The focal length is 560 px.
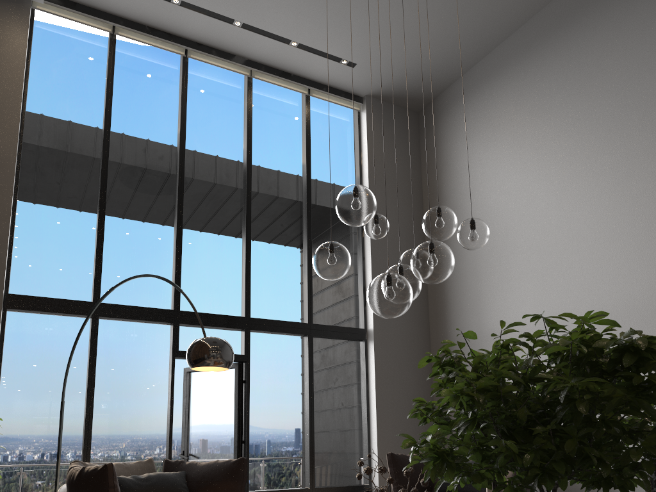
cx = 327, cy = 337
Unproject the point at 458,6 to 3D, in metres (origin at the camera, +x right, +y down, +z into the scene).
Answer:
(1.52, -3.84, 6.52)

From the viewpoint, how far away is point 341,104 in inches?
316

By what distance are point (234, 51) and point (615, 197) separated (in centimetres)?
492

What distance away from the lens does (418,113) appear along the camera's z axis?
8577 millimetres

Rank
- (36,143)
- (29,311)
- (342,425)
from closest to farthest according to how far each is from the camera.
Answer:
(29,311) → (36,143) → (342,425)

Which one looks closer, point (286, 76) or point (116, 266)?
point (116, 266)

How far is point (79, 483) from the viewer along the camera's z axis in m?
3.60

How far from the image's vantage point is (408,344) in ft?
25.3

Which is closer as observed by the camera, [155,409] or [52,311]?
[52,311]

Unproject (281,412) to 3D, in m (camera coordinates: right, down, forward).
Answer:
(-0.57, 0.93, 6.91)

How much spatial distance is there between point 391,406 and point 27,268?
4.55 meters

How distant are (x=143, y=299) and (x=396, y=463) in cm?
333

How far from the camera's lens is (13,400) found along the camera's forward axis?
18.2ft

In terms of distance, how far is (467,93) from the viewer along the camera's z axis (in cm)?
761

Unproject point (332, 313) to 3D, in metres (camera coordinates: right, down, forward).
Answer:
(0.06, -0.32, 7.52)

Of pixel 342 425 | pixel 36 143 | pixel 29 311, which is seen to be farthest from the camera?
pixel 342 425

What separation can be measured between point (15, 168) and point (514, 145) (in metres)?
5.60

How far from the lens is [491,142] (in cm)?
715

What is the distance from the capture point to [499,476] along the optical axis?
2.03 ft

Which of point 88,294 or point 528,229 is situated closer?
point 88,294

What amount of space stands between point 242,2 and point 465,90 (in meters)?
3.15

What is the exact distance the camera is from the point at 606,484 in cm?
53

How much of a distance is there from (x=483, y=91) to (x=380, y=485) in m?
5.28
